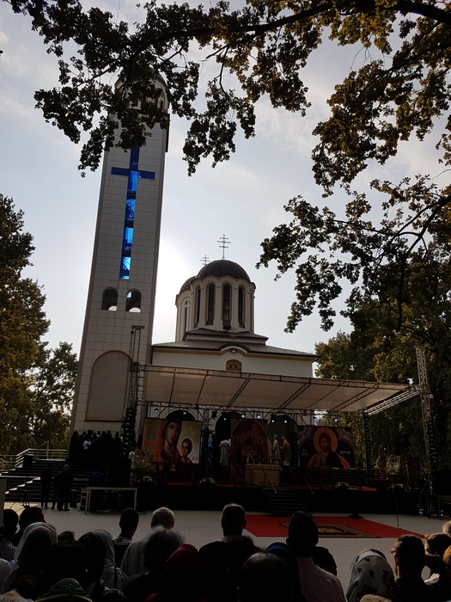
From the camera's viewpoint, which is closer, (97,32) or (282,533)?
(97,32)

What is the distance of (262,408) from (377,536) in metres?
13.5

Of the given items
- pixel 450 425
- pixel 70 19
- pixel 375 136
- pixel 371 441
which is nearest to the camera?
pixel 70 19

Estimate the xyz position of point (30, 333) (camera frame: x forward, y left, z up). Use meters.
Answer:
(24.62, 10.59, -1.75)

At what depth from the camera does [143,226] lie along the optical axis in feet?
93.6

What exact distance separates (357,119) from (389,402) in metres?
15.4

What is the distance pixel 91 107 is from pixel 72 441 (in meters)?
17.6

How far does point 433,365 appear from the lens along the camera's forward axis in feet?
72.6

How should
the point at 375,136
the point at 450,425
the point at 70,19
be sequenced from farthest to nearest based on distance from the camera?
the point at 450,425 → the point at 375,136 → the point at 70,19

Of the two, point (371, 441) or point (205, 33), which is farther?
point (371, 441)

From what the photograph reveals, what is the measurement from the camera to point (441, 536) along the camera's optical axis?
4.03m

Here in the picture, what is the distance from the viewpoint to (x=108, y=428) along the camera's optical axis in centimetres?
2411

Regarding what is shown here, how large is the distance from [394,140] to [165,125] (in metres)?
5.07

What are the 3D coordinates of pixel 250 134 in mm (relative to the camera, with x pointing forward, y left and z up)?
(8906, -489, 3266)

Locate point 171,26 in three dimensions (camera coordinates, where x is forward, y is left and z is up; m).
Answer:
(7.25, 0.87, 4.39)

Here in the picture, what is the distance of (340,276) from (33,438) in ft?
112

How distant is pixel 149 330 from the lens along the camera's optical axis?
88.5 feet

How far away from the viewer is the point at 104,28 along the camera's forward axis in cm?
712

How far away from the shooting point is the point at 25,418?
113ft

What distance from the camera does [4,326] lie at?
1878 cm

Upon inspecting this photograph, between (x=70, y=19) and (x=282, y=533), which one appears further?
(x=282, y=533)

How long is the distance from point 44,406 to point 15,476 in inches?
809

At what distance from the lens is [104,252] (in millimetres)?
27641
